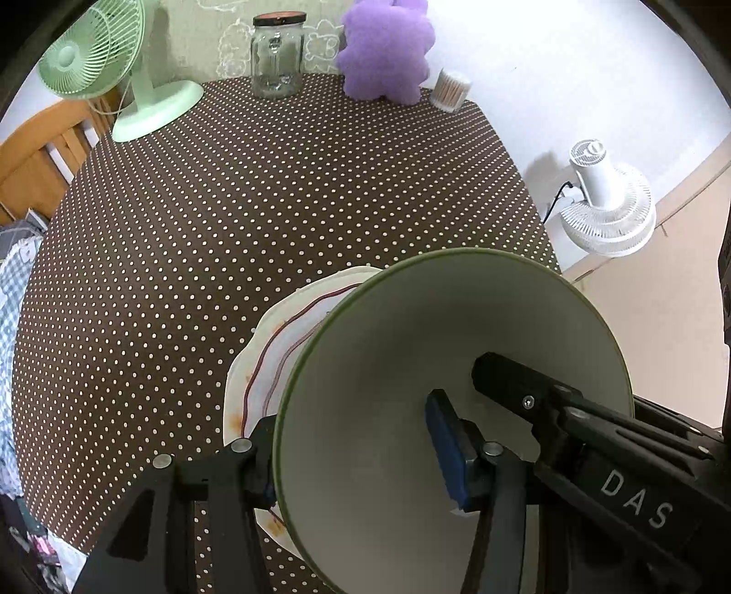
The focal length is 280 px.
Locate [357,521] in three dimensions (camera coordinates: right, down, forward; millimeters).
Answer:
(-4, 75, 84)

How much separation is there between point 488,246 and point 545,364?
203mm

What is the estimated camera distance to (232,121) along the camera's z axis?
271mm

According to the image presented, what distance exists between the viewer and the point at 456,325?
0.359 feet

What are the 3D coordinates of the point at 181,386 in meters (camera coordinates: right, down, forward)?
(-0.141, 0.052, 0.173)

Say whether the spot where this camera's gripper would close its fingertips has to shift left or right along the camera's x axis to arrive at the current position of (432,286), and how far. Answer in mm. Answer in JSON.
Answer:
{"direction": "right", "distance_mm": 22}

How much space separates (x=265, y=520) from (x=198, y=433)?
85 mm

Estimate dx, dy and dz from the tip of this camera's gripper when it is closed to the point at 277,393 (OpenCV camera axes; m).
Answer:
(-0.050, 0.006, 0.013)

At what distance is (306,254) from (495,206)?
23.4 centimetres

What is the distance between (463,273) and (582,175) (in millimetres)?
591

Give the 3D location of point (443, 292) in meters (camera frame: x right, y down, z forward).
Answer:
(0.027, -0.009, 0.098)

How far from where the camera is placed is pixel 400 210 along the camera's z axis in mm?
262

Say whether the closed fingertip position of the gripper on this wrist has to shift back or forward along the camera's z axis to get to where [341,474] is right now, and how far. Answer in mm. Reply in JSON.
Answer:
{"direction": "back", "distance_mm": 43}

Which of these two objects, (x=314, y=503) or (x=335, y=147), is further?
(x=335, y=147)

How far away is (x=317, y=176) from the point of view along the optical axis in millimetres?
258

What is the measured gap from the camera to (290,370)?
0.149 m

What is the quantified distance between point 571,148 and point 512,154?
17.7 cm

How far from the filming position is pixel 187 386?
174mm

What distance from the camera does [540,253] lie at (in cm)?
29.0

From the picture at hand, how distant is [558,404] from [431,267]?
6.1cm

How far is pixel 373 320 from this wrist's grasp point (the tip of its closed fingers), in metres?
0.053

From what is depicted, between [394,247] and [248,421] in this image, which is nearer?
[248,421]

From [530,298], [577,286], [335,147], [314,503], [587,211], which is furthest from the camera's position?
[577,286]

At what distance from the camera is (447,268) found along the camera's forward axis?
0.090 metres

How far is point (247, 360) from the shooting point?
15.2 cm

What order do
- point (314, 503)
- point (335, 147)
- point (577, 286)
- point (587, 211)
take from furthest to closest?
point (577, 286) > point (587, 211) > point (335, 147) > point (314, 503)

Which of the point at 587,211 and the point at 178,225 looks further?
the point at 587,211
